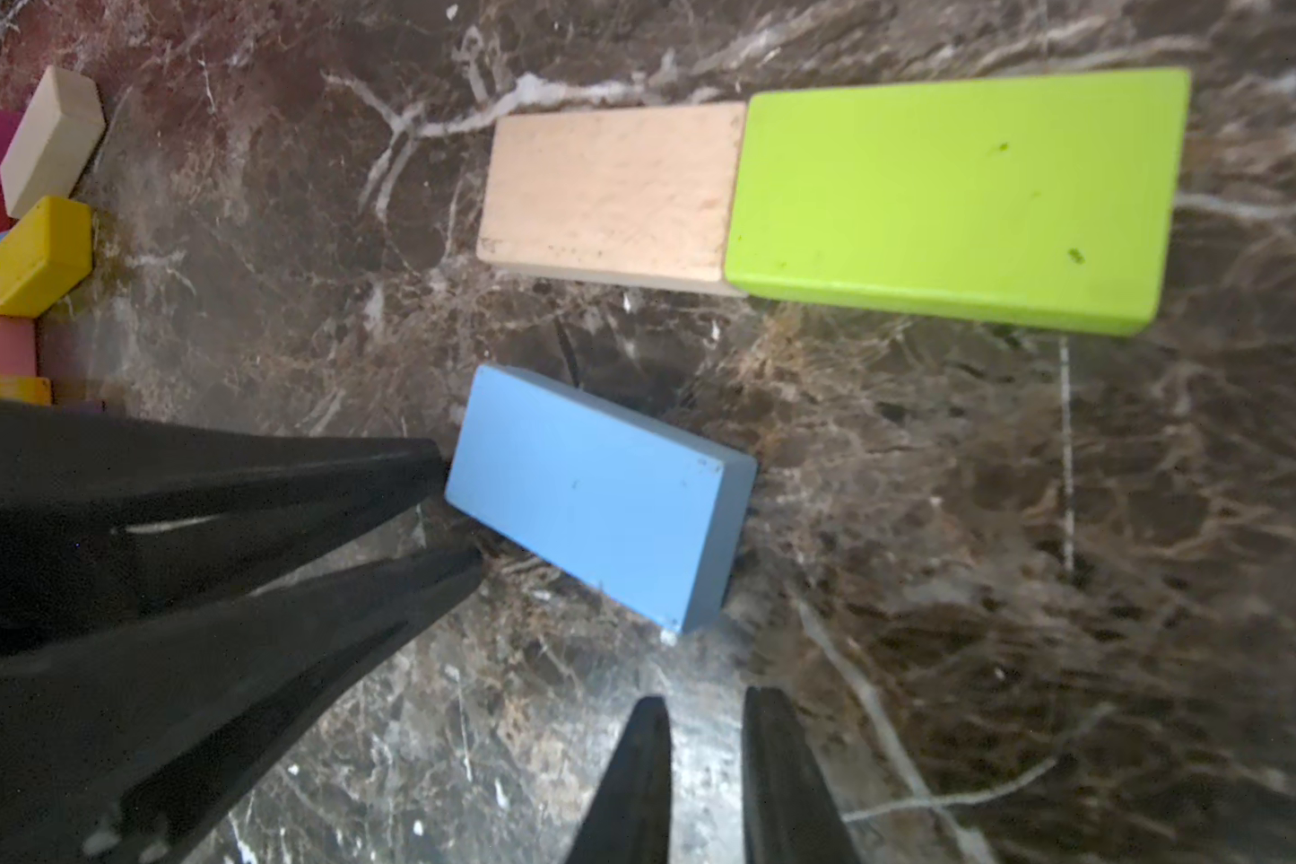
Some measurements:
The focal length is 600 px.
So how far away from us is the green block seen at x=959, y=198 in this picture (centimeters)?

8.5 cm

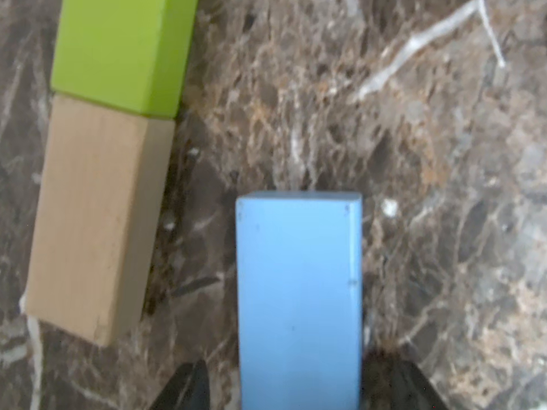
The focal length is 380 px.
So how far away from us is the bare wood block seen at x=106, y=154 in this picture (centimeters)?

9.8 cm

